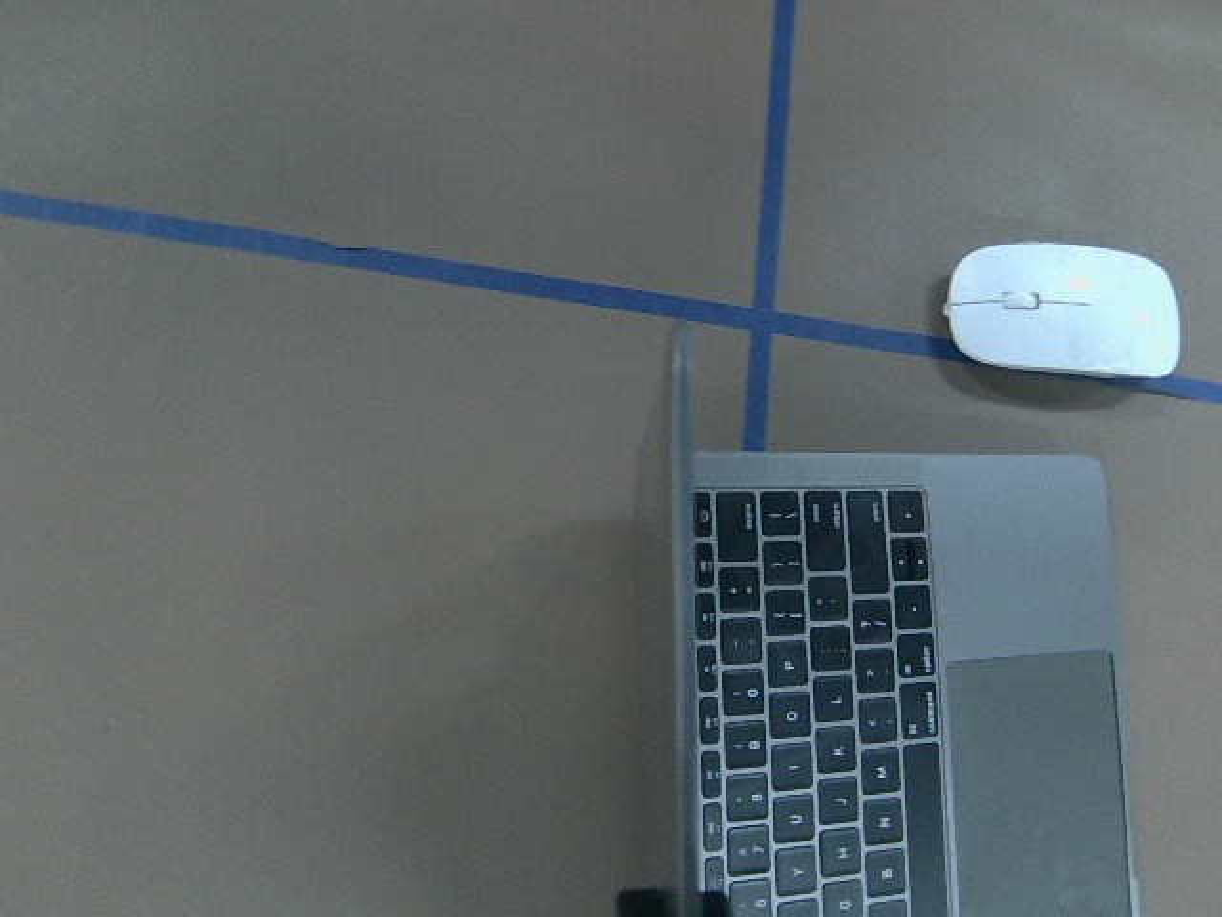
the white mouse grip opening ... 56 mm.
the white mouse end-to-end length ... 106 mm.
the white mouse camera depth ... 385 mm.
